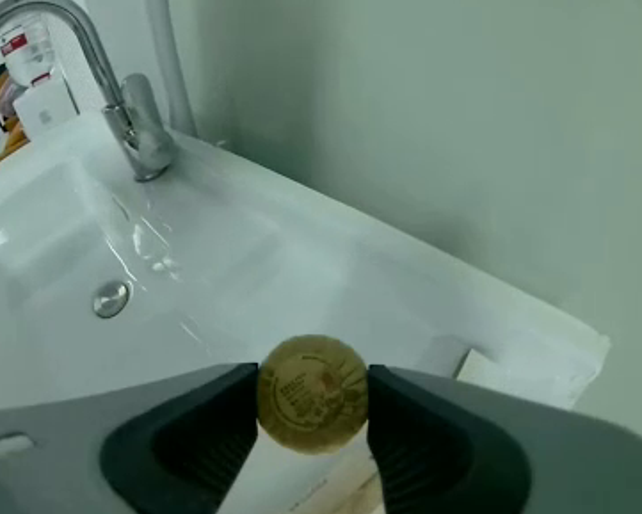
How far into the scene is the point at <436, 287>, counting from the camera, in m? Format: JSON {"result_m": 0.188}
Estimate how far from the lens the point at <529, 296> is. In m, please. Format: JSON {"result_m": 0.164}
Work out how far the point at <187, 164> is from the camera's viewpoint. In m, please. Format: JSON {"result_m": 0.287}
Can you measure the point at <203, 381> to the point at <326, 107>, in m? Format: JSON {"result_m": 0.297}
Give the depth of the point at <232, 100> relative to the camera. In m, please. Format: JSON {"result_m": 0.376}
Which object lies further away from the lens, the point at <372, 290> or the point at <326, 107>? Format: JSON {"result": "point at <326, 107>"}
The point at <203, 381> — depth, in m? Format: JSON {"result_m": 0.083}
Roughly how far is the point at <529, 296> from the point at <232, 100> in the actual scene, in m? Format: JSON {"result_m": 0.452}
